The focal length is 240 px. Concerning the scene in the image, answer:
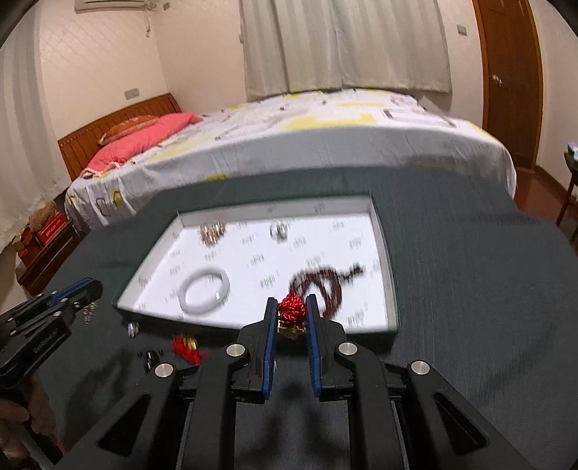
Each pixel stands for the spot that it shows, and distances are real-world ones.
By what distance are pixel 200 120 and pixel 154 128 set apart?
415 millimetres

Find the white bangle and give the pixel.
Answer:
(204, 292)

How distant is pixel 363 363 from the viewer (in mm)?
65

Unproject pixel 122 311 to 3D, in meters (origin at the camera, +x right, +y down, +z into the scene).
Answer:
(-0.208, 0.092, 0.228)

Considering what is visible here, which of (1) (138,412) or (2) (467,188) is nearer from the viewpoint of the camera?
(1) (138,412)

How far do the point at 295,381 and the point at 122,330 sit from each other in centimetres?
23.9

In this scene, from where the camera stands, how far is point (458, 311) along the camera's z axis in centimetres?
18.3

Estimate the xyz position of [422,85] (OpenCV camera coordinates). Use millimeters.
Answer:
(1018, -1175, 1332)

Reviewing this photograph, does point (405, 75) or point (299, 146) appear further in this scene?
point (405, 75)

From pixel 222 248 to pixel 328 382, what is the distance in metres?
0.296

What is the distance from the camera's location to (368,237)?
0.295 m

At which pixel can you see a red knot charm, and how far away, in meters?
(291,309), 0.118 meters

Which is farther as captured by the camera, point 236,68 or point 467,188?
point 236,68

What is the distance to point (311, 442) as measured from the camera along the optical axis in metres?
0.125

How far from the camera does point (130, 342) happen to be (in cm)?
22.3

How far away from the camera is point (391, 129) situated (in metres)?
0.474

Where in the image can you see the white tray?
(385, 257)

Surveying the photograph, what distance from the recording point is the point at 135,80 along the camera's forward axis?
145.0 centimetres

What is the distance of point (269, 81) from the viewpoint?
1645 mm

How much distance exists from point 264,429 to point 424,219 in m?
0.327
